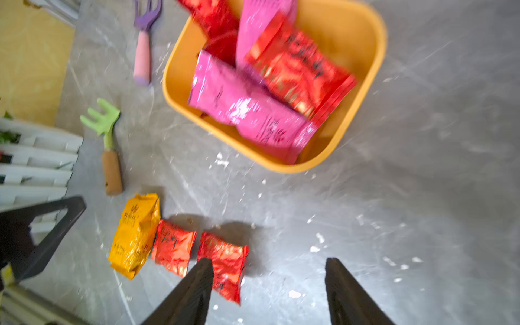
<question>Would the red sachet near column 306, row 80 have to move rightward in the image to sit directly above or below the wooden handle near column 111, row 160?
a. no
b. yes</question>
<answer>a. no</answer>
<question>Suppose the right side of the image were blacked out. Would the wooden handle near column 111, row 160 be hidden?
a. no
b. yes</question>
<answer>a. no</answer>
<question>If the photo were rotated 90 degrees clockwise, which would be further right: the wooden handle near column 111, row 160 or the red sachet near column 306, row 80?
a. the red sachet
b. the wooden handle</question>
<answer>a. the red sachet</answer>
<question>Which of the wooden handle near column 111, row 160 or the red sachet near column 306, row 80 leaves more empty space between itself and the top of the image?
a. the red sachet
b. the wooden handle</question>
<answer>b. the wooden handle</answer>
